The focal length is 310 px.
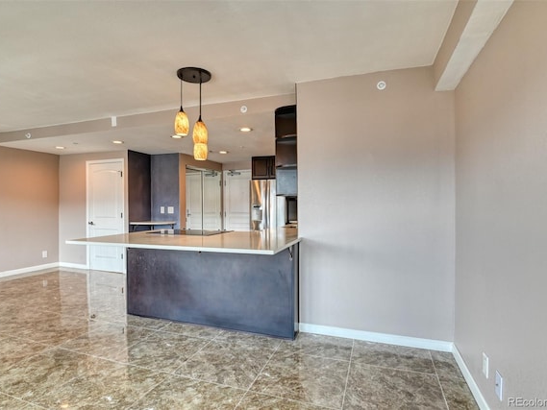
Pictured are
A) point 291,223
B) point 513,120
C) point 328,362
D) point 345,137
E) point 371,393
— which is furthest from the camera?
point 291,223

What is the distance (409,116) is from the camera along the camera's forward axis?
2.57 metres

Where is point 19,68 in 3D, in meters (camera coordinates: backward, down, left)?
(-2.50, -1.14, 2.12)

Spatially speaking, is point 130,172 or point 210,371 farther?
point 130,172

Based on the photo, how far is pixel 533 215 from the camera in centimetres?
128

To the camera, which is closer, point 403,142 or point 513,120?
point 513,120

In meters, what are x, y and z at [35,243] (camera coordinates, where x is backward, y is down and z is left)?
(-5.45, 0.70, 4.35)

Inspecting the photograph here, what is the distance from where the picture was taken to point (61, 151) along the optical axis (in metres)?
5.45

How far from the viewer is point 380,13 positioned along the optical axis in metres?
1.87

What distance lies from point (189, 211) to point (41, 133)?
3.39 metres

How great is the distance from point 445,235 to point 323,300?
1142 mm

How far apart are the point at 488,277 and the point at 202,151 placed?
2103mm

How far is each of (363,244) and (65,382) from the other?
242 cm

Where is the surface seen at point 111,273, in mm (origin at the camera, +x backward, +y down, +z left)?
(-5370, 1215, 2894)

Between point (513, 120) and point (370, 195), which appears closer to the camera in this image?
point (513, 120)

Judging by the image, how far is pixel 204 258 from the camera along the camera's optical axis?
298cm

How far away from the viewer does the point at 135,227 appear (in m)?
5.52

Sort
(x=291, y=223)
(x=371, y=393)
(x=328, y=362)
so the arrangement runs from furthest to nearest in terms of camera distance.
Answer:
(x=291, y=223) → (x=328, y=362) → (x=371, y=393)

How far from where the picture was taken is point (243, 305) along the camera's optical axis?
284 centimetres

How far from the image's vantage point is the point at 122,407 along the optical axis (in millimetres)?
1756

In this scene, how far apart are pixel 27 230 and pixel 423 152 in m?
6.32

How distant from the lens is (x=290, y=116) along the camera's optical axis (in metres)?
3.11

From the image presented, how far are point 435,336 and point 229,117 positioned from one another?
286 centimetres
